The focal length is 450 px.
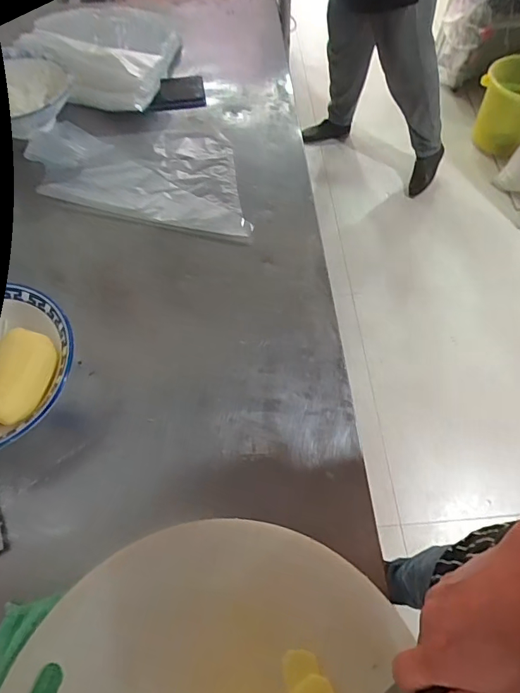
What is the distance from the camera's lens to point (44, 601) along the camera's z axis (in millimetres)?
410

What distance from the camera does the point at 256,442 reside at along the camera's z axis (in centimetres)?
49.6

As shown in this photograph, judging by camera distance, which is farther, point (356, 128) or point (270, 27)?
point (356, 128)

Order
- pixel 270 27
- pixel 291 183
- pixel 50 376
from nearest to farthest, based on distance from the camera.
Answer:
pixel 50 376
pixel 291 183
pixel 270 27

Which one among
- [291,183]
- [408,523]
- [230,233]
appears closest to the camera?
[230,233]

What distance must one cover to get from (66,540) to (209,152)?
0.586 meters

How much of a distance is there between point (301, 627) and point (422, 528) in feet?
3.288

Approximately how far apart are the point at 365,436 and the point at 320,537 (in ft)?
3.139

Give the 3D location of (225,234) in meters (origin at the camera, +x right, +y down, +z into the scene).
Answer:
(-0.049, -0.159, 0.638)

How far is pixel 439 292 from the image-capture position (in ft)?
5.668

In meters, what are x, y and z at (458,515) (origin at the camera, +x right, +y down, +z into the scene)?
(0.560, 0.475, 1.269)

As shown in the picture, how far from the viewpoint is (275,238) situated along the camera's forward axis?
634mm

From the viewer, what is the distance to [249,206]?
0.670 meters

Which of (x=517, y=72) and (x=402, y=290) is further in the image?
(x=517, y=72)

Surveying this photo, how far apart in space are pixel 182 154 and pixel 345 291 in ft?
3.379

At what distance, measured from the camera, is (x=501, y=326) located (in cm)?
180.5

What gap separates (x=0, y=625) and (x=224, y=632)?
204mm

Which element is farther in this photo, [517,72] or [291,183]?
[517,72]

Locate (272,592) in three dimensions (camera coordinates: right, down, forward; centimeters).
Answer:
(1.2, 22.6, 41.4)

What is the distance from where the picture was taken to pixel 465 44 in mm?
2186

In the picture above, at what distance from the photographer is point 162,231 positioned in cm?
63.9

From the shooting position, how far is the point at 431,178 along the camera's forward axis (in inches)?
78.93

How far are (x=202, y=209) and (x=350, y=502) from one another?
1.448 ft
